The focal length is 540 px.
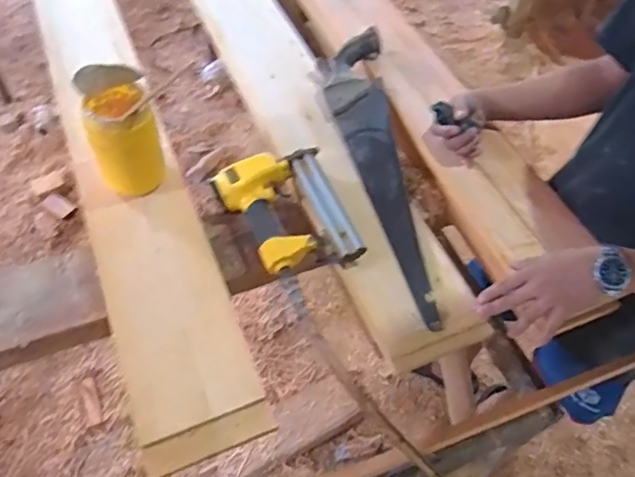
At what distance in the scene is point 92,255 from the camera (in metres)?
0.780

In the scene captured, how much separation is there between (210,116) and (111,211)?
1391 millimetres

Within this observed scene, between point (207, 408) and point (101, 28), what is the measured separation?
2.658ft

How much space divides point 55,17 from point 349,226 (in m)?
0.732

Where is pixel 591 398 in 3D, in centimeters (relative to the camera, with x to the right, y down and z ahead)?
(49.1, 28.7, 93.3)

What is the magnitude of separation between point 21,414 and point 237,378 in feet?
3.504

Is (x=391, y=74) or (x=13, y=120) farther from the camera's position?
(x=13, y=120)

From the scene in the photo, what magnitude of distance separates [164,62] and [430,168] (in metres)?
1.822

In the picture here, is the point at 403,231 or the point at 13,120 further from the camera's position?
the point at 13,120

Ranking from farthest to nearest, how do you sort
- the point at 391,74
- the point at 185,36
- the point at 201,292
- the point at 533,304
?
the point at 185,36
the point at 391,74
the point at 201,292
the point at 533,304

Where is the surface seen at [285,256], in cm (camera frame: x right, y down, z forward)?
(-4.4, 2.5, 74.3)

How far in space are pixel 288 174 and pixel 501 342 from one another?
418 mm

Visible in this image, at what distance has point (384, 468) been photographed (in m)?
0.654

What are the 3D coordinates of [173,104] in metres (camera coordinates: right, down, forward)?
(-0.573, -0.538, 2.192)

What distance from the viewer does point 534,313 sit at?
668mm

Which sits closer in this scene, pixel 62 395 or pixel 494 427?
pixel 494 427

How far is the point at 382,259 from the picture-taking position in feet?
2.484

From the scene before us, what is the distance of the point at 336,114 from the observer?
929 millimetres

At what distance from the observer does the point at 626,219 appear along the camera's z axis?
0.691m

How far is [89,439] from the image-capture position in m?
1.413

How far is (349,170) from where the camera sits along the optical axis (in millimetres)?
856

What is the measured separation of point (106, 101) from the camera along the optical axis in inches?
30.96

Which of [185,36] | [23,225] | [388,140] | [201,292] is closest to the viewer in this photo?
[201,292]
